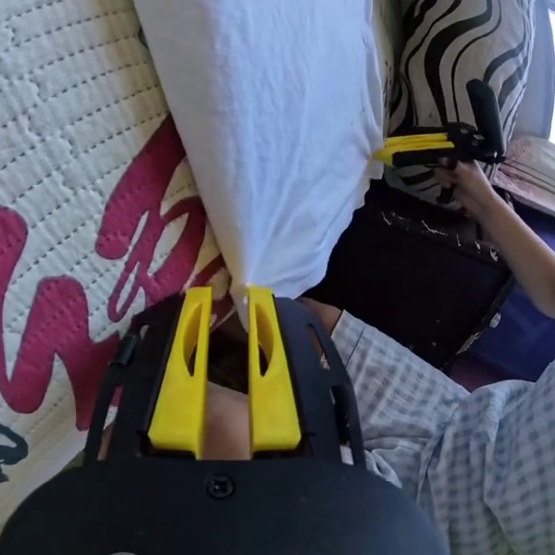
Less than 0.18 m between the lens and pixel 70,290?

Yes

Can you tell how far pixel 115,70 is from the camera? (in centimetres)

Roughly 6.1 cm.

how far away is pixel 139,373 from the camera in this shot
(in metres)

It's 0.070 m away.

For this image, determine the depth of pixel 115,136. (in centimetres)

Approximately 7.3 cm.

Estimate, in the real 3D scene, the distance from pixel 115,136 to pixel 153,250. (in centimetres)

Approximately 5.2 cm.

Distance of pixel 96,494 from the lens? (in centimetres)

About 3.5 cm.

